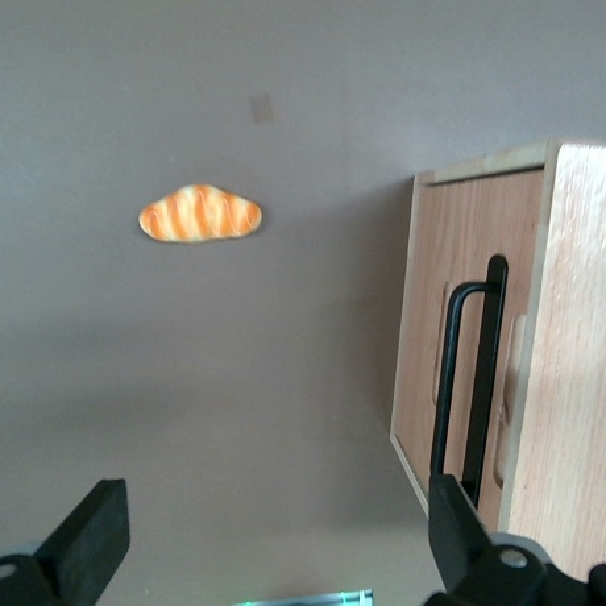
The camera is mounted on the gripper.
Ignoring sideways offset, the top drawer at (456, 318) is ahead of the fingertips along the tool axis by 21.0 centimeters.
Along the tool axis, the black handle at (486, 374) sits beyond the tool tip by 21.1 centimeters.
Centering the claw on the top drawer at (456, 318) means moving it 11.7 centimeters to the right and 0.3 centimeters up.
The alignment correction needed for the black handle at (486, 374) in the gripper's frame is 14.2 centimeters to the right and 4.1 centimeters down.
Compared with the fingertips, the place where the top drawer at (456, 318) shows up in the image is higher.
